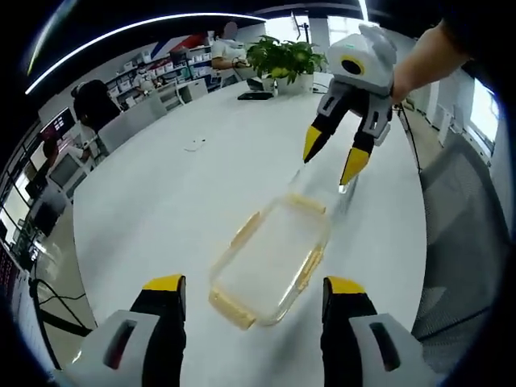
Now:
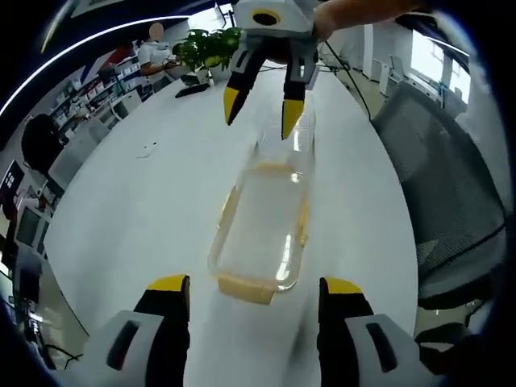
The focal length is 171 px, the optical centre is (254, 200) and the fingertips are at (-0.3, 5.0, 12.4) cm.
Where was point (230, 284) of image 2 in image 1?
[219, 299]
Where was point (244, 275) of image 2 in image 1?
[234, 298]
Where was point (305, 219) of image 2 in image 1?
[313, 267]
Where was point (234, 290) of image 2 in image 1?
[221, 306]
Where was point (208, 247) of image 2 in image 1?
[215, 259]
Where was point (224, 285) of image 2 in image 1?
[214, 298]
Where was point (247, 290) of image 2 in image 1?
[232, 311]
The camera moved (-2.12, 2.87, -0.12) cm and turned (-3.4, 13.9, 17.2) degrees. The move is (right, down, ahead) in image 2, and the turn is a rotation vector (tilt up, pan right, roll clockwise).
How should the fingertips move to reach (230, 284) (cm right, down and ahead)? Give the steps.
In image 1: (219, 299)
Lens distortion: too large to triangulate
Estimated depth ≈ 17.6 cm
Right of the camera ≈ -2.8 cm
Down from the camera ≈ 9.5 cm
From the fingertips = (right, down, depth) − fingertips = (-2.8, 9.5, 17.6) − (-0.3, 5.0, 12.4) = (-2.5, 4.5, 5.2) cm
Between the fingers? no
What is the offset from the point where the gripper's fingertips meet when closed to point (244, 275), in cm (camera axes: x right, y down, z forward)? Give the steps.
In image 1: (234, 298)
Lens distortion: too large to triangulate
Estimated depth ≈ 18.8 cm
Right of the camera ≈ -1.2 cm
Down from the camera ≈ 8.9 cm
From the fingertips = (right, down, depth) − fingertips = (-1.2, 8.9, 18.8) − (-0.3, 5.0, 12.4) = (-0.9, 3.9, 6.4) cm
Between the fingers? no
